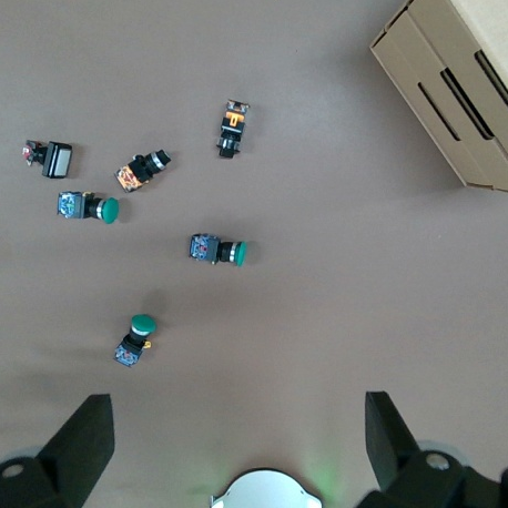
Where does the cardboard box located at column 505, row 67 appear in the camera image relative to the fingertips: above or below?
The cardboard box located at column 505, row 67 appears above the fingertips in the camera image.
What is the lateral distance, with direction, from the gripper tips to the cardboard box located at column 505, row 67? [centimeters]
For the cardboard box located at column 505, row 67: 21.1 centimeters to the right.
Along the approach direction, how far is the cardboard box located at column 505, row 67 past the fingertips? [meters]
0.211 meters in the pointing direction.
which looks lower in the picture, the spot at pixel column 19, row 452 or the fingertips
In the picture, the spot at pixel column 19, row 452 appears lower than the fingertips.
